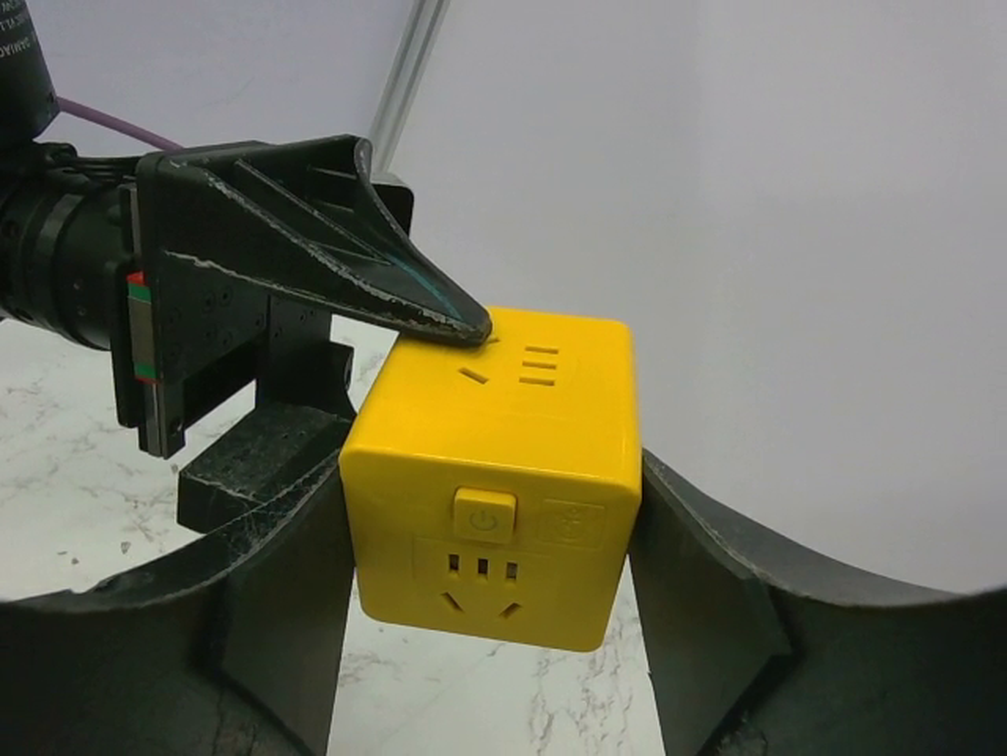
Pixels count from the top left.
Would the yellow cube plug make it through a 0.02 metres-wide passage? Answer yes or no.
no
